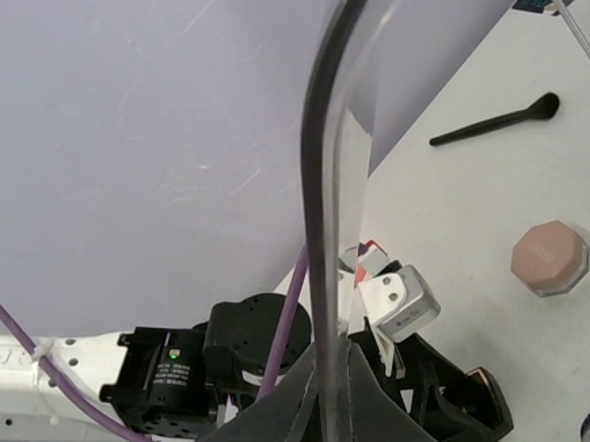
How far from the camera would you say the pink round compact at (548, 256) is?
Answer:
0.476 m
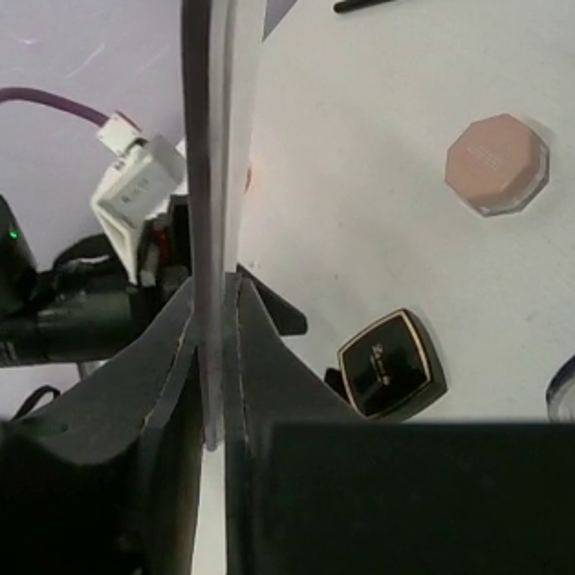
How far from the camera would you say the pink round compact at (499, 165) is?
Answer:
0.478 m
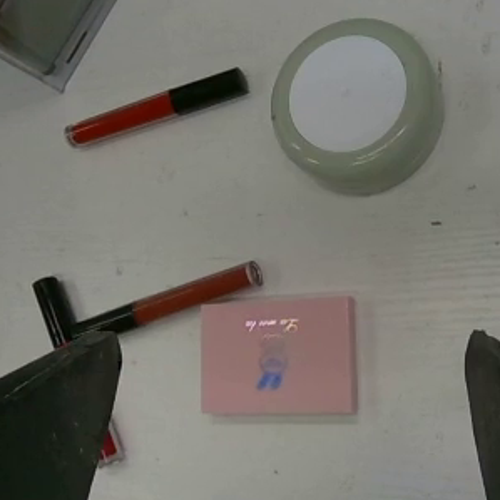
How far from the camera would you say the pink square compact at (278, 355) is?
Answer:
0.299 m
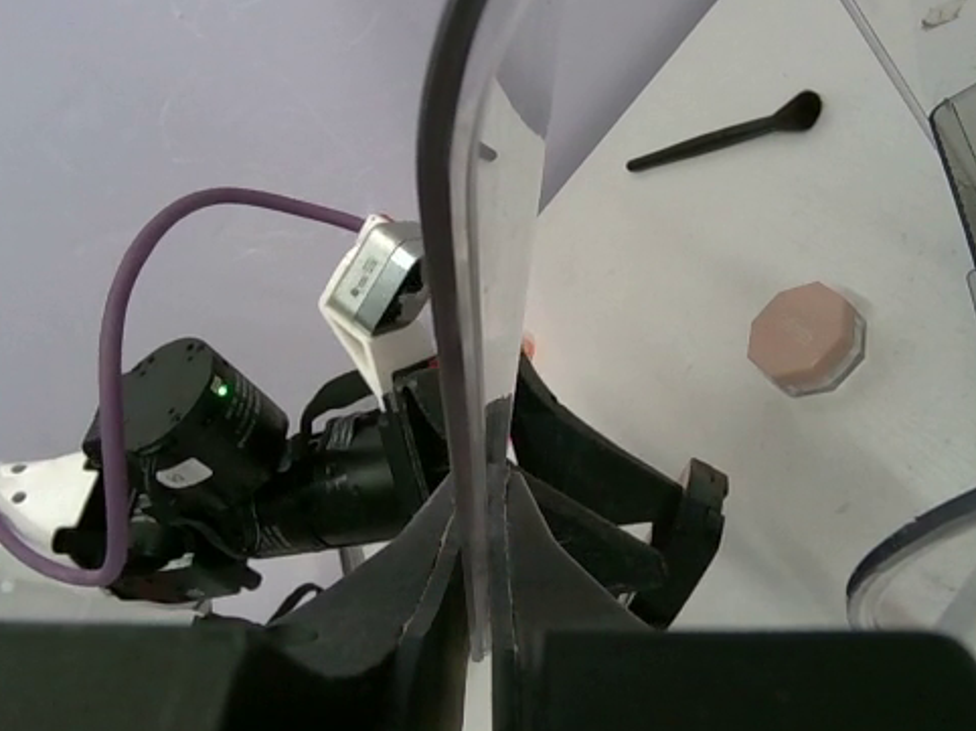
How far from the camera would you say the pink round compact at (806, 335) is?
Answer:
0.474 m
